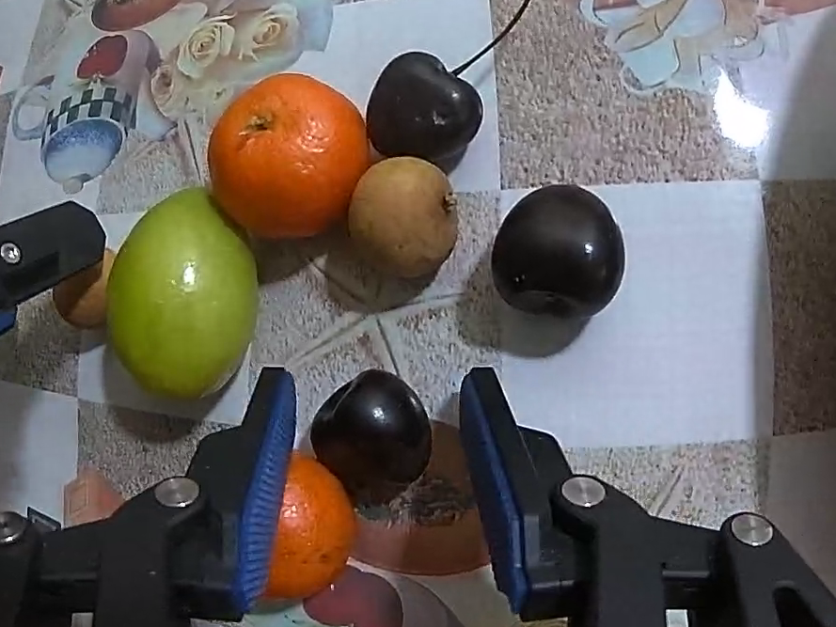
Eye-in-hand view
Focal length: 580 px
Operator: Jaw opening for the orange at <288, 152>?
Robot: Approx. 36 mm.
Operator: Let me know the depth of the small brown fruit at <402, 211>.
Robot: Approx. 123 mm.
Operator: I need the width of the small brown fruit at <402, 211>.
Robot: Approx. 24 mm.
